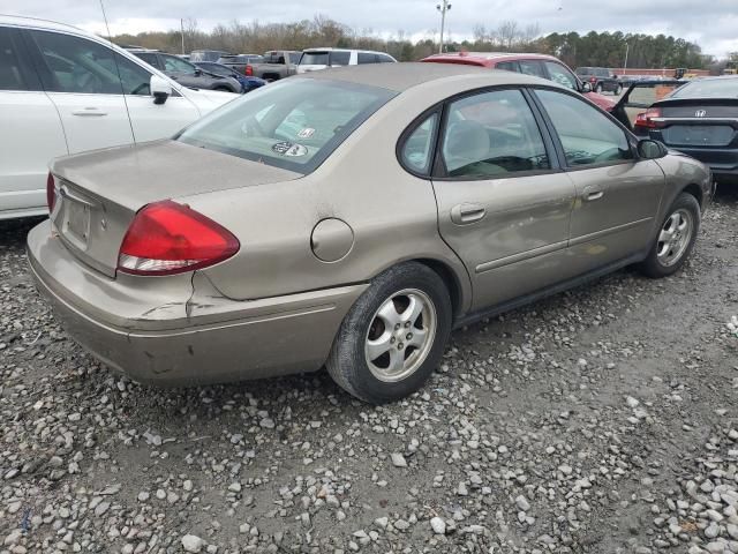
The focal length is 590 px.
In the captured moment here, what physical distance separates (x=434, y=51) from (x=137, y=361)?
6839 cm

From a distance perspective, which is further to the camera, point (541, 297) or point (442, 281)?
point (541, 297)

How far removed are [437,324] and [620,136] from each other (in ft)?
6.45

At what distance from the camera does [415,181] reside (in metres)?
2.63

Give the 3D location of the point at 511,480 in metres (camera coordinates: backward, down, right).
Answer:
(-2.38, 0.82, 0.57)

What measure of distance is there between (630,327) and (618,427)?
119 centimetres

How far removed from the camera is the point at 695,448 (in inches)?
102

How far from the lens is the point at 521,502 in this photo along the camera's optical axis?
2.26 m

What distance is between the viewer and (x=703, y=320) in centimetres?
386

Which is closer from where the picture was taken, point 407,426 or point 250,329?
point 250,329

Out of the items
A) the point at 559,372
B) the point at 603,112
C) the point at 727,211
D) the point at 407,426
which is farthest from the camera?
the point at 727,211

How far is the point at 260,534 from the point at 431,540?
603 millimetres

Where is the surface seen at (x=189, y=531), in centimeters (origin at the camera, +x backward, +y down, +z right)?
(-208, 89, -63)

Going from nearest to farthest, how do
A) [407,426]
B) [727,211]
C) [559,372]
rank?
[407,426]
[559,372]
[727,211]

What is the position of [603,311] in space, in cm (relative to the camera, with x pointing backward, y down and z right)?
(-393, 23, 155)

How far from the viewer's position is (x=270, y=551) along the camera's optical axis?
6.62 feet

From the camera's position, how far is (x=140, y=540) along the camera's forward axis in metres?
2.04

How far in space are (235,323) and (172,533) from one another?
758mm

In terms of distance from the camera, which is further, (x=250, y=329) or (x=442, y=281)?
(x=442, y=281)

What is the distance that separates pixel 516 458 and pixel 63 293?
6.45ft

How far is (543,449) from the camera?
2559mm

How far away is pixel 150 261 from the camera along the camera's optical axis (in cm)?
211

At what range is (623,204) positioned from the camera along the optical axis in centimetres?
372
